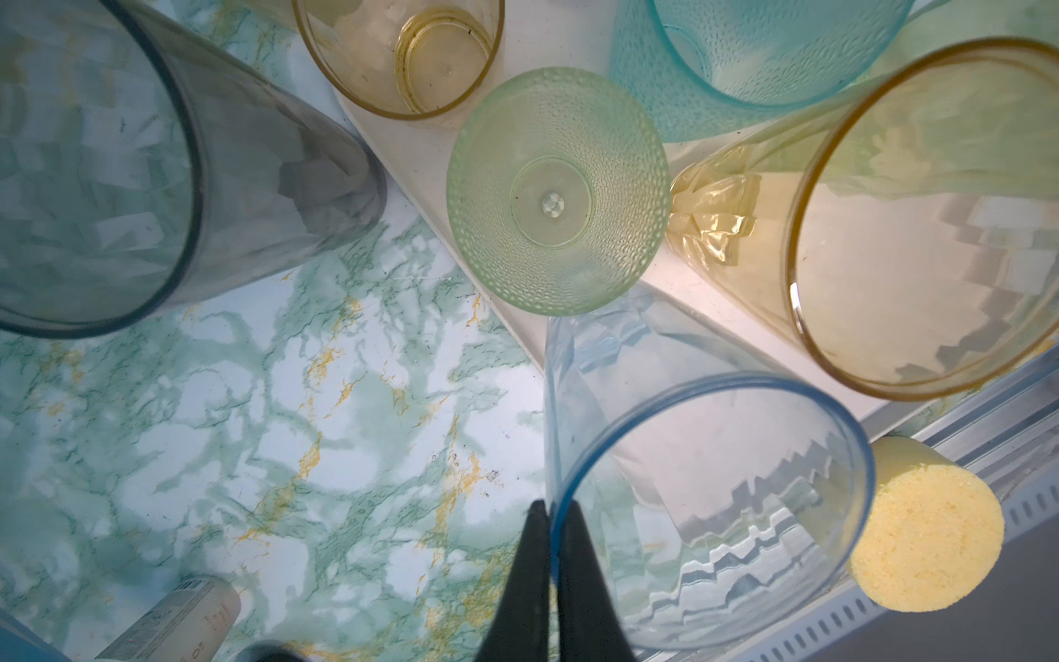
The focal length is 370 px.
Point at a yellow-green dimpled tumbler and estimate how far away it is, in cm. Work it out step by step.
Location: (556, 166)
Endpoints: (447, 196), (667, 187)
Size in pixels = sqrt((667 - 447)^2 + (196 - 187)^2) = 220 px
Physical size ≈ 7.4 cm
Depth = focal length * physical size / size in pixels = 370 * 7.4 / 220 = 12.4 cm
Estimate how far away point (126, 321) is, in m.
0.092
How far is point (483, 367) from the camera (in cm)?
24.7
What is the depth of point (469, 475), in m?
0.265
